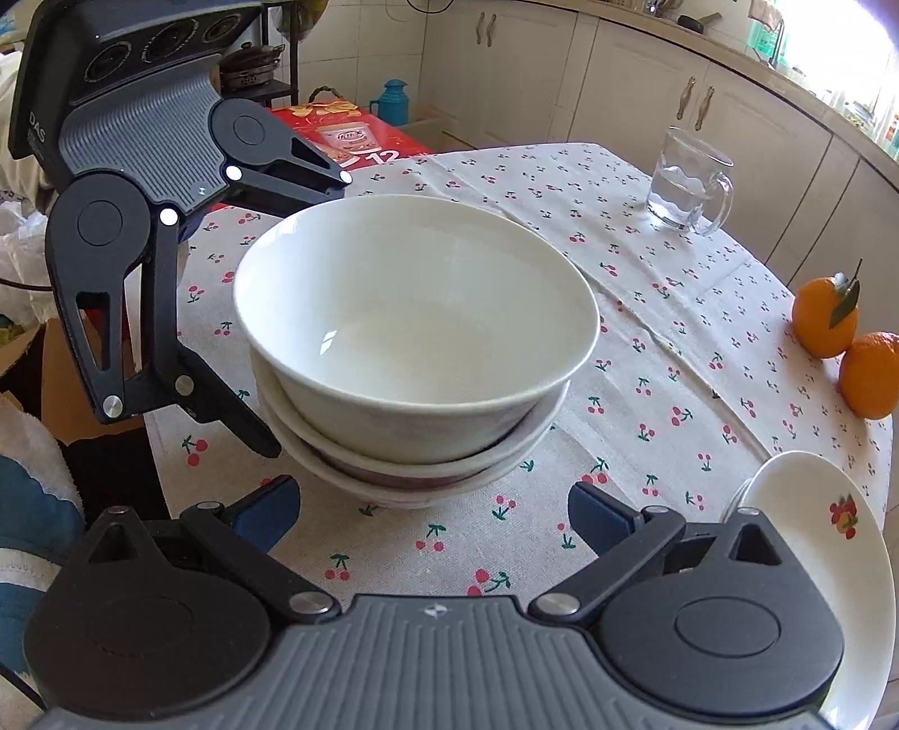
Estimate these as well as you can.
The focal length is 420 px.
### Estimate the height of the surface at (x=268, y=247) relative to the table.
about 3 inches

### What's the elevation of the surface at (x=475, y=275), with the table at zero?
about 3 inches

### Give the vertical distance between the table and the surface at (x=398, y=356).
about 2 inches

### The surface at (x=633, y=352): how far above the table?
about 0 inches

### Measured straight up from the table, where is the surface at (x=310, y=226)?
about 3 inches

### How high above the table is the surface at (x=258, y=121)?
about 4 inches

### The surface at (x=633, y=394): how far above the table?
about 0 inches

